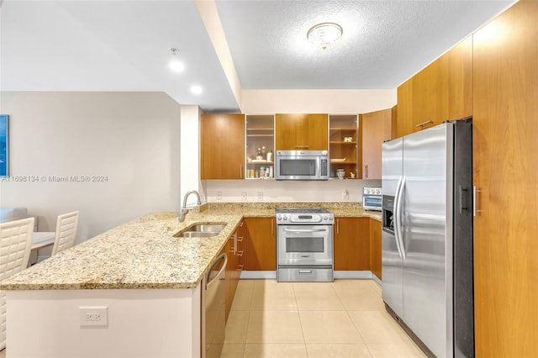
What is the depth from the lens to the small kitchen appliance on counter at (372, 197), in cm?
324.6
